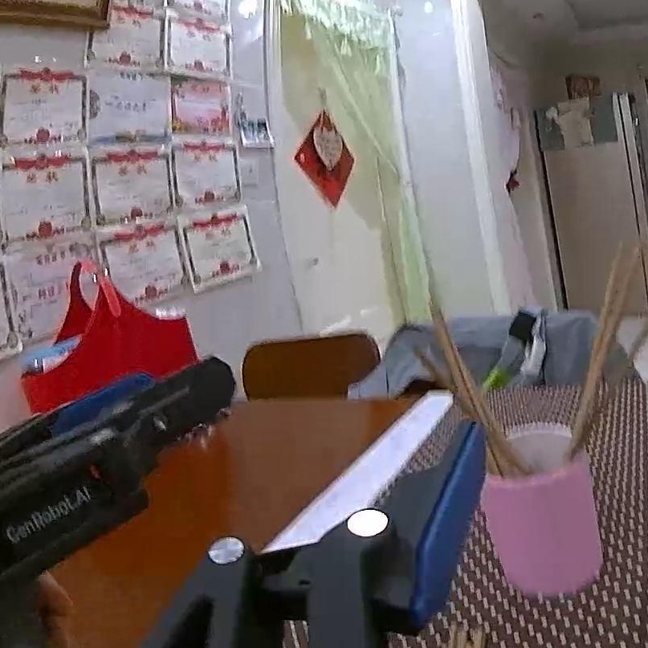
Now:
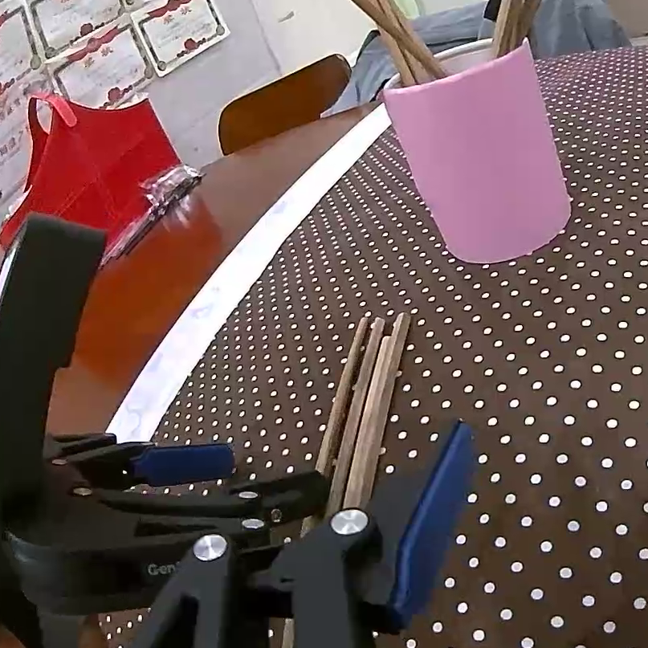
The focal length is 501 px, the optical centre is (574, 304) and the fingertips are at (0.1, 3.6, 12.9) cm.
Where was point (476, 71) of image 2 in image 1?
[550, 480]
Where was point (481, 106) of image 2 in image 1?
[553, 501]
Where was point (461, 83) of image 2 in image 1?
[539, 487]
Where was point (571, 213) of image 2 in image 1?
[603, 558]
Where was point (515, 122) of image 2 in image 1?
[574, 511]
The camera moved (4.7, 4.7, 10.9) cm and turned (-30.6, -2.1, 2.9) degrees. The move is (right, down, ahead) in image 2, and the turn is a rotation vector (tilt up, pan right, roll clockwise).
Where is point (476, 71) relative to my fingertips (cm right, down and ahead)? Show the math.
Match in image 1: (550, 480)
Lens distortion: too large to triangulate
Depth by eye ≈ 21.4 cm
Right of the camera ≈ -4.6 cm
Down from the camera ≈ -10.9 cm
Offset = (right, down, depth) − fingertips = (-4.6, -10.9, 21.4) − (0.1, 3.6, 12.9) = (-4.7, -14.5, 8.5) cm
Between the fingers? no
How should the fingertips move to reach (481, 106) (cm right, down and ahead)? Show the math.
Match in image 1: (553, 501)
Lens distortion: too large to triangulate
Depth by eye ≈ 22.5 cm
Right of the camera ≈ -4.5 cm
Down from the camera ≈ -9.5 cm
Offset = (right, down, depth) − fingertips = (-4.5, -9.5, 22.5) − (0.1, 3.6, 12.9) = (-4.6, -13.1, 9.6) cm
Between the fingers? no
